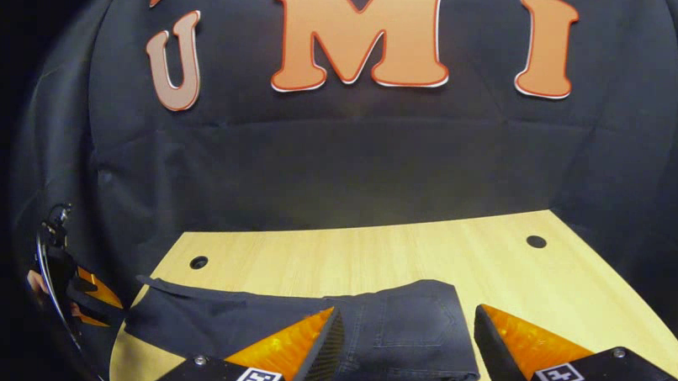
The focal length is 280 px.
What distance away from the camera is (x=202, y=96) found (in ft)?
1.862

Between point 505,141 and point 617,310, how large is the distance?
0.501m

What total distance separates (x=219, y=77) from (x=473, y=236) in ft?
2.428

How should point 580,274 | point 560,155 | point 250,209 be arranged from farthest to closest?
point 250,209, point 560,155, point 580,274

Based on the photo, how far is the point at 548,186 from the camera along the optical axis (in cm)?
57.5

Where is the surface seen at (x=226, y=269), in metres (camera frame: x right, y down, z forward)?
(-0.287, 0.213, 0.604)

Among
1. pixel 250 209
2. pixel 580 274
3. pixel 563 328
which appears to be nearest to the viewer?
pixel 563 328

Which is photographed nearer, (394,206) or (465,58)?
(465,58)

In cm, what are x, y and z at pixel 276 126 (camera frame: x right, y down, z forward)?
(-14.6, -16.0, 58.4)

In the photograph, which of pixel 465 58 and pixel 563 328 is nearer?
pixel 563 328

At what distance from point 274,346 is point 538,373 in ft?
0.374

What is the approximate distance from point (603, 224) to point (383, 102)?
0.821 meters

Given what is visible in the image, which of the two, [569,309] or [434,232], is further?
[434,232]

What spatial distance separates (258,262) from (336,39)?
578 millimetres

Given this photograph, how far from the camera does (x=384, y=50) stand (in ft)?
1.478

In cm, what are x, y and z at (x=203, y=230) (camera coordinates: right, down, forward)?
(-46.1, 14.1, 82.0)

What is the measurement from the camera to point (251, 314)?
427mm

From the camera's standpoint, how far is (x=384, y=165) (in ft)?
1.967

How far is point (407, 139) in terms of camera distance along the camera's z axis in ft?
1.822

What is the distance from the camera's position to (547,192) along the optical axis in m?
0.586

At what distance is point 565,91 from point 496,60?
0.665 ft

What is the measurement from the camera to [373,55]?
0.463 meters

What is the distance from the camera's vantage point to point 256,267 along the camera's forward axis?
1.970 ft
